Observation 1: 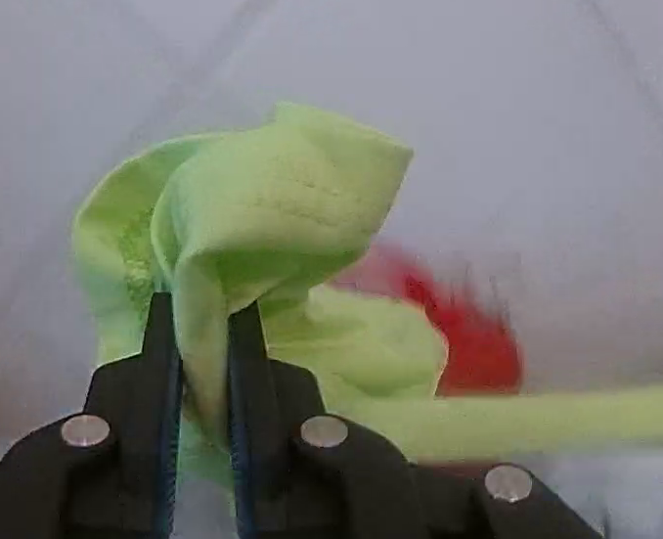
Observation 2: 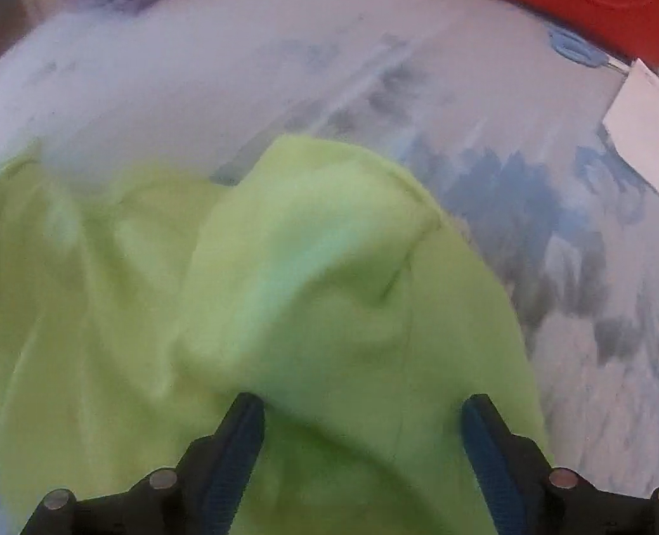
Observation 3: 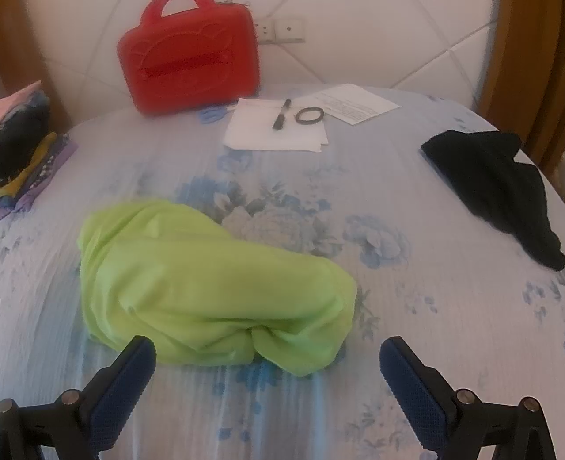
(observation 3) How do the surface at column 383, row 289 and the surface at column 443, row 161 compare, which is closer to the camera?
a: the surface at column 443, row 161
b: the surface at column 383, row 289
b
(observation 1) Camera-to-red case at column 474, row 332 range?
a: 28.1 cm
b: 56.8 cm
b
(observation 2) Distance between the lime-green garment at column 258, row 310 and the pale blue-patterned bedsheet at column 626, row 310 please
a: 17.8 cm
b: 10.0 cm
a
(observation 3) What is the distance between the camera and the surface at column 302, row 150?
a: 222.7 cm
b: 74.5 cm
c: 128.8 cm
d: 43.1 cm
d
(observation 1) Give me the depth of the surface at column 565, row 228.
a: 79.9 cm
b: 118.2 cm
a
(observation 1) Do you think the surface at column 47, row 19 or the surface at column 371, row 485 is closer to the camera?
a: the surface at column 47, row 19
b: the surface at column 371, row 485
b
